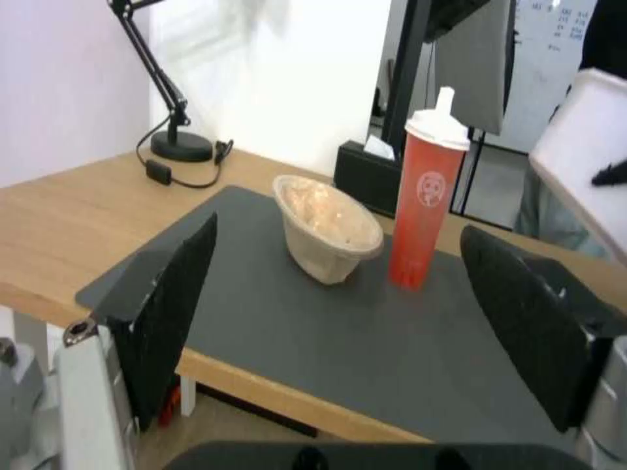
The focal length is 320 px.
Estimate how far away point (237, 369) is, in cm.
30.2
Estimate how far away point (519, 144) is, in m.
2.60
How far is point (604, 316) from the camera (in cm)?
7.5
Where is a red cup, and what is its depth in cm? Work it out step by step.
Position in the image: (436, 145)
Opposite edges: (400, 185), (452, 191)
Size in the image = √((452 − 400)² + (191 − 185)²) = 52 px
Actual size ≈ 6.9 cm
Depth = focal length × actual size / size in the image = 320 × 6.9 / 52 = 42.5 cm
